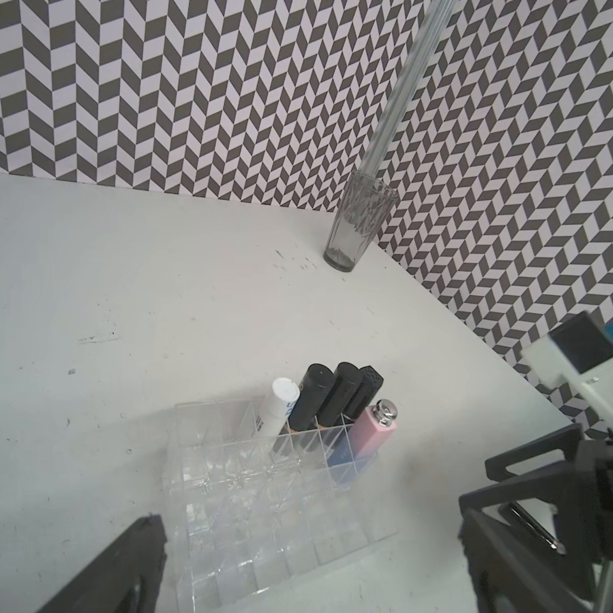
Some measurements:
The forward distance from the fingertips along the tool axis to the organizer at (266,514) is 4.3 in.
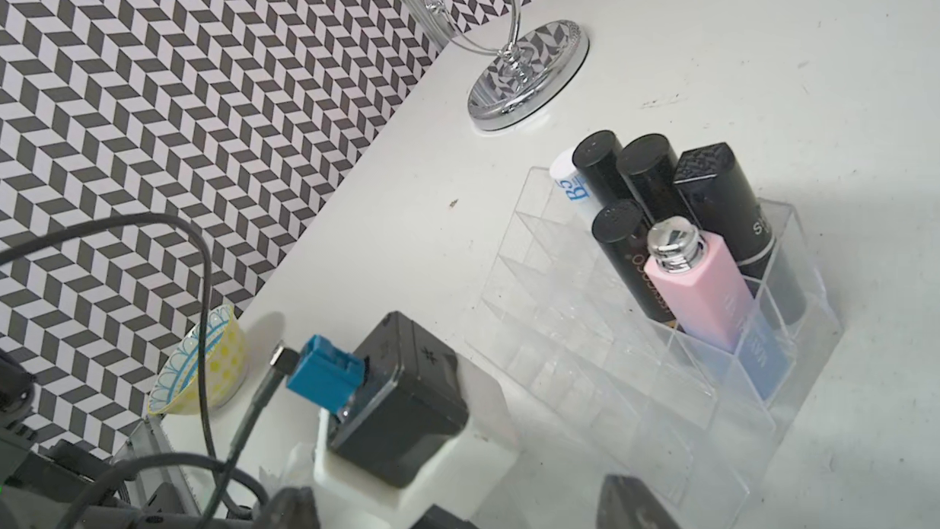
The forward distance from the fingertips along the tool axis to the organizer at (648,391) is 4.6 in.
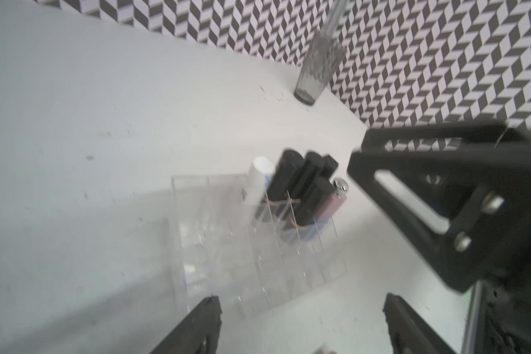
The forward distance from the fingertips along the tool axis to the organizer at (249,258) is 4.1 in.
